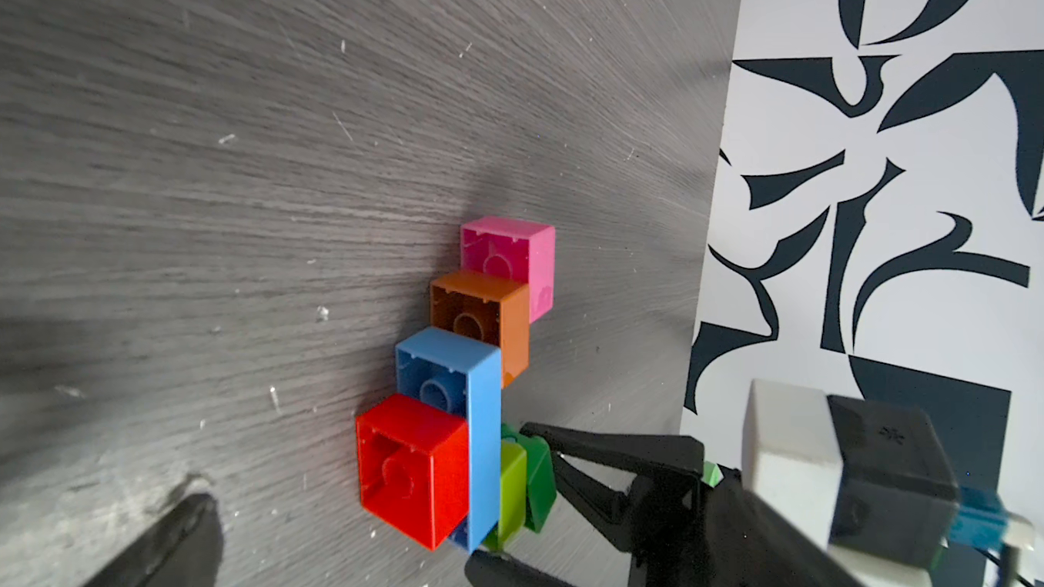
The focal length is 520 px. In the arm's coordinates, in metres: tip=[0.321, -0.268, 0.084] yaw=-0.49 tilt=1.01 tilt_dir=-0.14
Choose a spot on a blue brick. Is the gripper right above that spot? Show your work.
Blue brick: pixel (448, 368)
Spot straight below the gripper: (244, 416)
Error right in the picture: about 0.054 m
Error up in the picture: about -0.002 m
Picture right, in the arm's axes = (cos(yaw), sin(yaw)) = (cos(-0.49), sin(-0.49)) = (0.882, -0.471)
Picture up, in the arm's axes = (-sin(yaw), cos(yaw)) = (0.471, 0.882)
Move = error right * picture right + error up * picture up = 0.054 * (0.882, -0.471) + (-0.002) * (0.471, 0.882) = (0.047, -0.027) m
New position = tip + move = (0.321, -0.268) + (0.047, -0.027) = (0.368, -0.295) m
Length of the move = sqrt(0.047^2 + (-0.027)^2) = 0.054 m
Lined up (within 0.02 m)? 0.054 >= 0.02, so no
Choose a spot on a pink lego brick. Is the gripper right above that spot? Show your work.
Pink lego brick: pixel (504, 246)
Spot straight below the gripper: (244, 416)
Error right in the picture: about 0.088 m
Error up in the picture: about 0.029 m
Picture right, in the arm's axes = (cos(yaw), sin(yaw)) = (cos(-0.49), sin(-0.49)) = (0.882, -0.471)
Picture up, in the arm's axes = (-sin(yaw), cos(yaw)) = (0.471, 0.882)
Move = error right * picture right + error up * picture up = 0.088 * (0.882, -0.471) + 0.029 * (0.471, 0.882) = (0.091, -0.016) m
New position = tip + move = (0.321, -0.268) + (0.091, -0.016) = (0.412, -0.284) m
Length of the move = sqrt(0.091^2 + (-0.016)^2) = 0.092 m
Lined up (within 0.02 m)? 0.092 >= 0.02, so no
